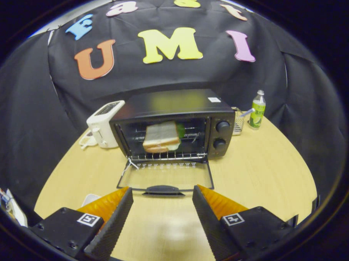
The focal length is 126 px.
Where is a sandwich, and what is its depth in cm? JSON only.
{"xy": [162, 136], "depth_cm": 33.2}
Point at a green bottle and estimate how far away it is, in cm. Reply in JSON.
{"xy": [256, 111], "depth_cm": 39.4}
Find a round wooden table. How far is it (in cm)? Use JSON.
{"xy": [260, 180], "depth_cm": 26.4}
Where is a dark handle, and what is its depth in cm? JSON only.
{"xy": [162, 189], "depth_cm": 27.5}
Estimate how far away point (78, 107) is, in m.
0.697
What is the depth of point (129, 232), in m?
0.209
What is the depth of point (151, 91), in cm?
64.5
